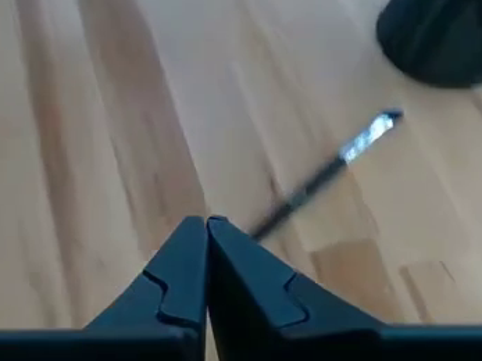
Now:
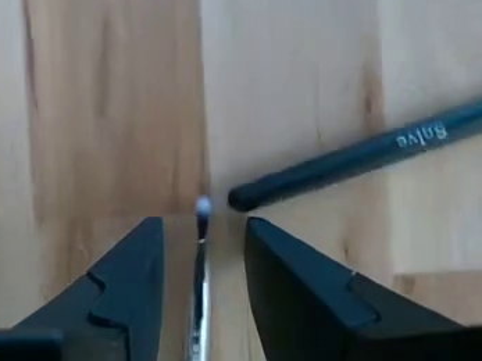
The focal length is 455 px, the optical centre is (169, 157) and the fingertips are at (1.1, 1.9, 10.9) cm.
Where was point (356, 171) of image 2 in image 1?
[276, 218]
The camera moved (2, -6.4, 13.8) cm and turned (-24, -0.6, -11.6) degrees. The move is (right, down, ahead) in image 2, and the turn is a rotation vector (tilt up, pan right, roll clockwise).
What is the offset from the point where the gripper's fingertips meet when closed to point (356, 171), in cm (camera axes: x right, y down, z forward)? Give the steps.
In image 1: (276, 218)
Lens distortion: small
Without the rotation = (276, 218) rotated by (24, 0.6, 11.6) degrees = (289, 47)
Disparity in y = 47 - 171 = -124 px
Pixels from centre = 47 - 157 = -110 px
Depth = (focal length * move down - pixels from centre * move ahead) / disparity = (455 * (-6.4) - (-110) * 13.8) / (-124) = (-2912 - (-1518)) / (-124) = -1394 / (-124) = 11.2 cm
Right of the camera = (x - centre x) * depth / focal length = (356 - 169) * 11.2 / 455 = 4.6 cm
Down from the camera = (y - centre y) * depth / focal length = (171 - 157) * 11.2 / 455 = 0.3 cm
Offset = (right, down, depth) - fingertips = (4.6, 0.3, 11.2) - (1.1, 1.9, 10.9) = (3.5, -1.6, 0.3) cm
Would closing now pinch that exact spot? maybe
